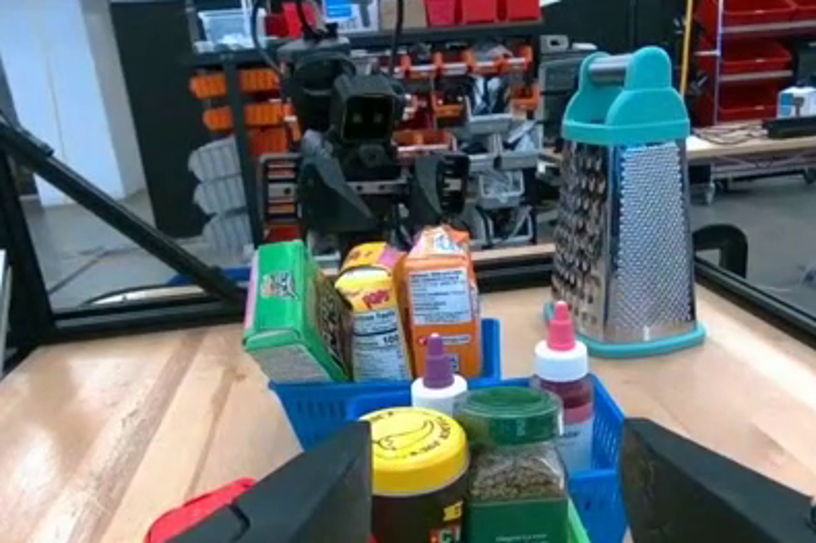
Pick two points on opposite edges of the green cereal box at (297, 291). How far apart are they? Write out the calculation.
True size ~ 8.7 cm
Opposite edges: (297, 242), (297, 380)
Apparent size = 380 - 242 = 138 px
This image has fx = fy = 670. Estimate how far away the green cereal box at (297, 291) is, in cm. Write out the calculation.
Depth = focal length * true size / apparent size = 670 * 8.7 / 138 = 42.2 cm
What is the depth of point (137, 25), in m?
4.171
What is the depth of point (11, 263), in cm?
67.8
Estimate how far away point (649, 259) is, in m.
0.553
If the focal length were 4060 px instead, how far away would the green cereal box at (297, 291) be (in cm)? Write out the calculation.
Depth = focal length * true size / apparent size = 4060 * 8.7 / 138 = 256.0 cm
